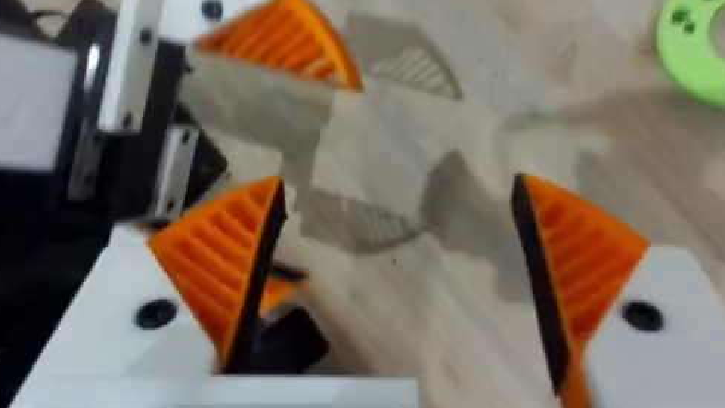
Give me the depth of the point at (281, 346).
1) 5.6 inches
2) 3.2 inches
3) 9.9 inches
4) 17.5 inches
4
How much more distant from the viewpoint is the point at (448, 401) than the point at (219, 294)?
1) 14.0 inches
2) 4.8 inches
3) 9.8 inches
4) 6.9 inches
3
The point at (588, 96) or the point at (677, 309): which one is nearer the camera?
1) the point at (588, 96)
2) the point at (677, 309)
2
